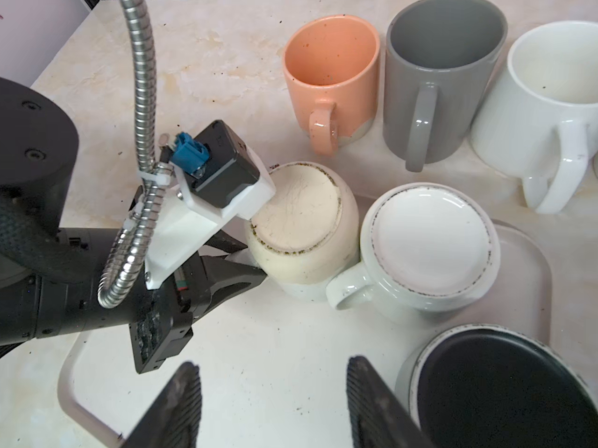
### If I slice the image with a vertical cut through the gripper, which piece, left or right, would contain the grey mug seen at (448, 32)?
right

### If I rotate the picture 270 degrees clockwise, is the gripper below or above the orange speckled mug seen at (332, 52)?
below

### In image pixels, stepping by dx = x of the grey mug seen at (448, 32) minus x of the orange speckled mug seen at (332, 52) moves you which way, right or left?
right

### Which side edge of the image is the white ceramic mug seen at (569, 83) not close to, left or right?
left

